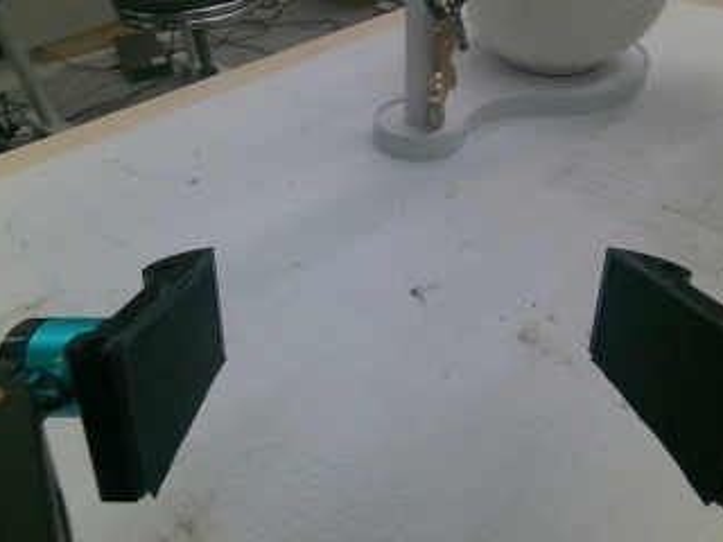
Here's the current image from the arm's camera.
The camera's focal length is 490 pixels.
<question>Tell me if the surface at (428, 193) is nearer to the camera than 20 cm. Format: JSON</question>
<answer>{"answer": false}</answer>
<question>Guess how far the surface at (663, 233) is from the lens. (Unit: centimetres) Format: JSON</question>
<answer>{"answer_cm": 24.2}</answer>
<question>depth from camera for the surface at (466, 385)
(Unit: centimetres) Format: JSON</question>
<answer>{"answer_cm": 18.6}</answer>
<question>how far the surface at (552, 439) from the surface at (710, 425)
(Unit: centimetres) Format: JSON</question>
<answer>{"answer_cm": 10.2}</answer>
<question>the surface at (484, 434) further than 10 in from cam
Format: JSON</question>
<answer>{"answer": false}</answer>
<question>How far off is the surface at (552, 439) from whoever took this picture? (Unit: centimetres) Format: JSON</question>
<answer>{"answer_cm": 16.9}</answer>
